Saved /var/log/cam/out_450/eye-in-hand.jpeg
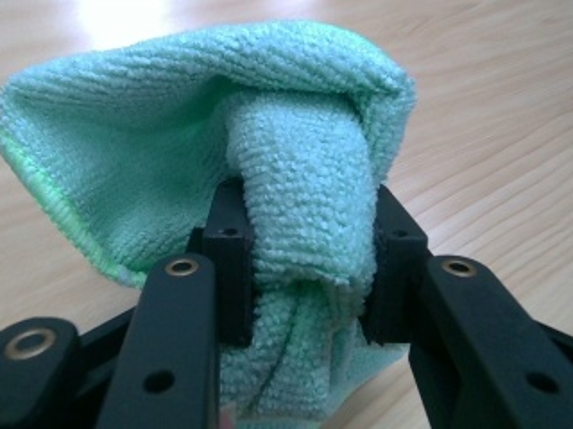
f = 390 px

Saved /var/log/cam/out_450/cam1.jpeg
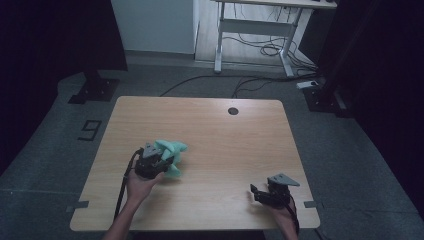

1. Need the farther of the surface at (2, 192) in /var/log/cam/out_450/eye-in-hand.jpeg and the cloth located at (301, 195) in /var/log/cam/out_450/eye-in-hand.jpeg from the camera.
The surface at (2, 192) in /var/log/cam/out_450/eye-in-hand.jpeg
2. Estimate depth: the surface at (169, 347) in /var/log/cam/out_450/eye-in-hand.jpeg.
5.5 cm
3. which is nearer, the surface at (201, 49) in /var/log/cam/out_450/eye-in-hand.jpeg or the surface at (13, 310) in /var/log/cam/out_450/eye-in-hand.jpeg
The surface at (201, 49) in /var/log/cam/out_450/eye-in-hand.jpeg
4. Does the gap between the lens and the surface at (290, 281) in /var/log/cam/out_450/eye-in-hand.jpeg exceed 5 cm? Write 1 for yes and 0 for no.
1
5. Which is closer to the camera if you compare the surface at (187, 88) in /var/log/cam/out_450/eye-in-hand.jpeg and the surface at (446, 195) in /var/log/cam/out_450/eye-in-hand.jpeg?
The surface at (187, 88) in /var/log/cam/out_450/eye-in-hand.jpeg
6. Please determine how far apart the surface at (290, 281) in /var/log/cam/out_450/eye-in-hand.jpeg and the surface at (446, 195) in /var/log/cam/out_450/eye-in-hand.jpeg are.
18.5 cm
